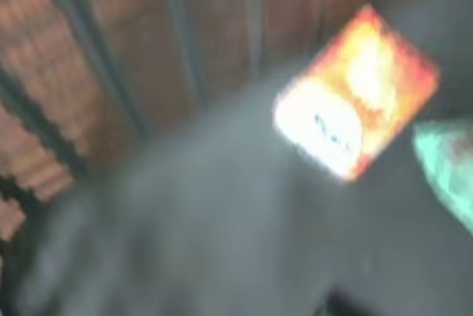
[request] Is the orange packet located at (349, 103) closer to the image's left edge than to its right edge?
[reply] No
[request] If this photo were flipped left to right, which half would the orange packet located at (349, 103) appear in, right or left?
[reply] Left
